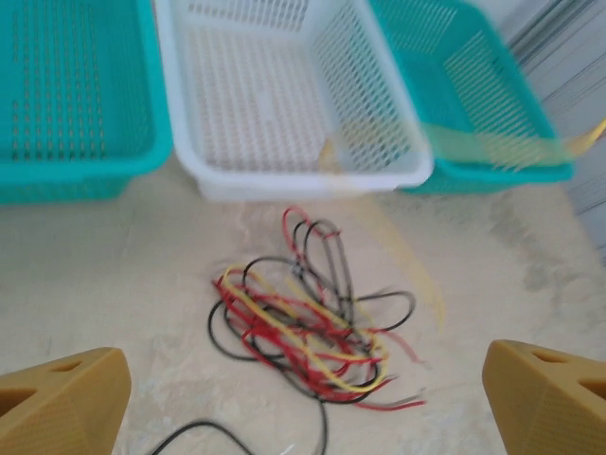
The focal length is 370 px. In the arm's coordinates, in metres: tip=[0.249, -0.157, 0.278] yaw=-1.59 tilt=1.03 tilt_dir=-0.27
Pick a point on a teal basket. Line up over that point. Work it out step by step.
Teal basket: at (85, 123)
Going straight down, the gripper lands at: (177, 410)
Gap right in the picture ≈ -0.137 m
Gap up in the picture ≈ 0.255 m
Picture right, in the arm's axes = (cos(yaw), sin(yaw)) = (cos(-1.59), sin(-1.59)) = (-0.019, -1.000)
Picture up, in the arm's axes = (-sin(yaw), cos(yaw)) = (1.000, -0.019)
Move = gap right × picture right + gap up × picture up = -0.137 × (-0.019, -1.000) + 0.255 × (1.000, -0.019) = (0.258, 0.132) m
Goal = tip + move = (0.249, -0.157) + (0.258, 0.132) = (0.507, -0.025) m
Length of the move = √(0.258² + 0.132²) = 0.290 m
Lined up to begin with (within 0.02 m)? 0.290 ≥ 0.02, so no
